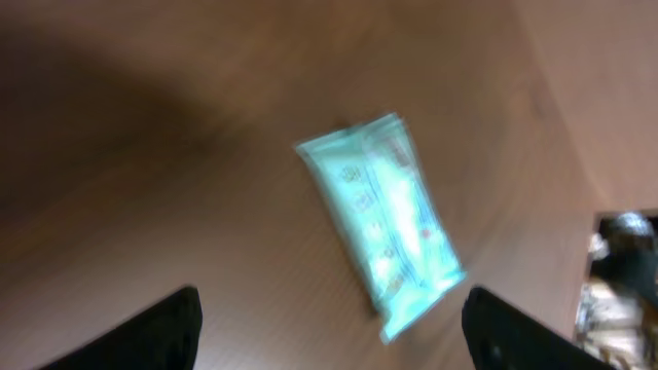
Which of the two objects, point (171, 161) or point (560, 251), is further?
point (560, 251)

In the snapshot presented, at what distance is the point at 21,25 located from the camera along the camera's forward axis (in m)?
0.14

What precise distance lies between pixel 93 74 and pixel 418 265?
225 mm

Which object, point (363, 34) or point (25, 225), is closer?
point (25, 225)

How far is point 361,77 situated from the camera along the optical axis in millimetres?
260

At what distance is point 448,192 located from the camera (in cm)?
30.9

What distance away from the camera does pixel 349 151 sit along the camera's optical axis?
0.23 metres

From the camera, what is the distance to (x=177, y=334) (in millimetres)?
81

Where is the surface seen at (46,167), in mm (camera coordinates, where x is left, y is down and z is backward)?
(118, -8, -137)

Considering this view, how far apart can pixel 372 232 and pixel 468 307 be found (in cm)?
13.4

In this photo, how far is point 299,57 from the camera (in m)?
0.23

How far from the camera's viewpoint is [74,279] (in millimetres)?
137

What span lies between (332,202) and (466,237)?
0.16m

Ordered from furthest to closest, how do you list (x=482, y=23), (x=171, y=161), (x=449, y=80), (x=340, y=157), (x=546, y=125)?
(x=546, y=125), (x=482, y=23), (x=449, y=80), (x=340, y=157), (x=171, y=161)

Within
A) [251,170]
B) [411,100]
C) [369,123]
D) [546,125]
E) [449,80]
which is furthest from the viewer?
[546,125]

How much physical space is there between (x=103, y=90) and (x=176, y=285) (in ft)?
0.32

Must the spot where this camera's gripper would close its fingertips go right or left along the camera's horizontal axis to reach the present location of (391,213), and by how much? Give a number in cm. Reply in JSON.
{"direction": "right", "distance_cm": 4.2}

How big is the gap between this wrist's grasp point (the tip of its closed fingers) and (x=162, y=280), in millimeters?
101

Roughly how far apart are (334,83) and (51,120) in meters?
0.17

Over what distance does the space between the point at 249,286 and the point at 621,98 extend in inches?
23.37

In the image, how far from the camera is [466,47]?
0.37 metres

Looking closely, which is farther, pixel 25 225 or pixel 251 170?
pixel 251 170

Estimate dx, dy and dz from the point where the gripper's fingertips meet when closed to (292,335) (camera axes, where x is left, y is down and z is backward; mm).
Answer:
(22, 53, -98)

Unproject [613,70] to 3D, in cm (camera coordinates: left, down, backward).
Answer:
(-40.6, -16.6, -47.7)

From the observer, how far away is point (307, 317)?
0.20m

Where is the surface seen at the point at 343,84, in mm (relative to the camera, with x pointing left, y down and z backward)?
(-9, -75, -248)

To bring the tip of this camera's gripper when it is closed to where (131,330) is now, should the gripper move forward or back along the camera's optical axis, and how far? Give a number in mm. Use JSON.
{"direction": "back", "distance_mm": 29}
